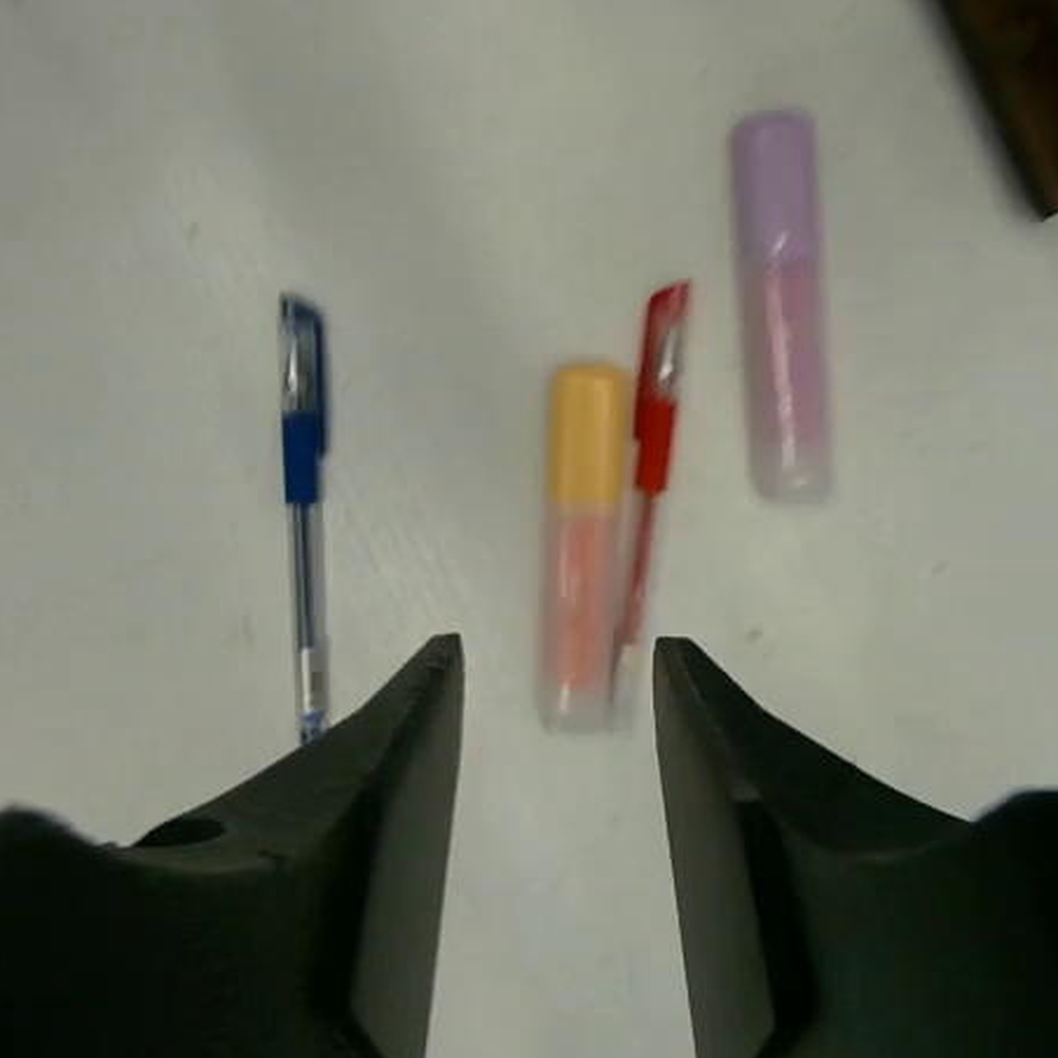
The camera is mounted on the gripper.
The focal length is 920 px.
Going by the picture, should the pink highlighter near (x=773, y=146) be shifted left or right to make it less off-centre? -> left
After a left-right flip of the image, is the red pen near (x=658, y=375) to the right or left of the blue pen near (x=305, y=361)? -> left
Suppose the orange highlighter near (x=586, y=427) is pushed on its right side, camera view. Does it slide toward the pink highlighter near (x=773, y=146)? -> no
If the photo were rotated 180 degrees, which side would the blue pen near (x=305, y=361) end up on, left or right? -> right
